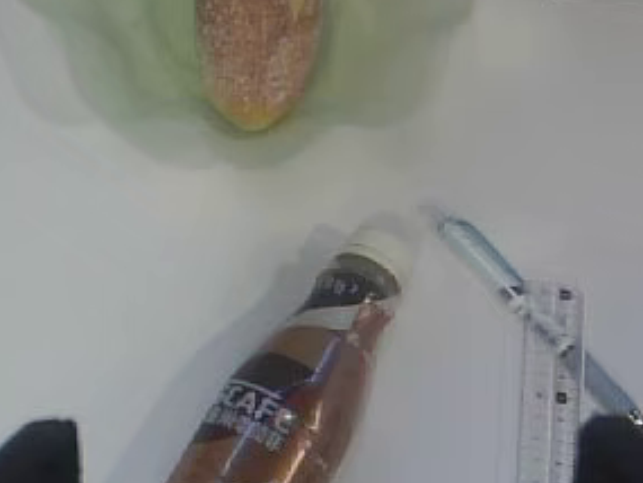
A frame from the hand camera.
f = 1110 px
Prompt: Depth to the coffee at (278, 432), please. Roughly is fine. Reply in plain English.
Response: From where the picture was taken, the coffee at (278, 432) is about 0.45 metres away.

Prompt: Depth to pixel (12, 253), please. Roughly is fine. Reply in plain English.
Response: From where the picture was taken, pixel (12, 253) is about 0.51 metres away.

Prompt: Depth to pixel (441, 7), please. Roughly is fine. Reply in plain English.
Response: From where the picture was taken, pixel (441, 7) is about 0.54 metres away.

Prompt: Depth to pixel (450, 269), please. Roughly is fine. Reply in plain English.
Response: From where the picture was taken, pixel (450, 269) is about 0.54 metres away.

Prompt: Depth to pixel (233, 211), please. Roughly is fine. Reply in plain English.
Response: From where the picture was taken, pixel (233, 211) is about 0.54 metres away.

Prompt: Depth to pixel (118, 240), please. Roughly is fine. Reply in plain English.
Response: From where the picture was taken, pixel (118, 240) is about 0.52 metres away.

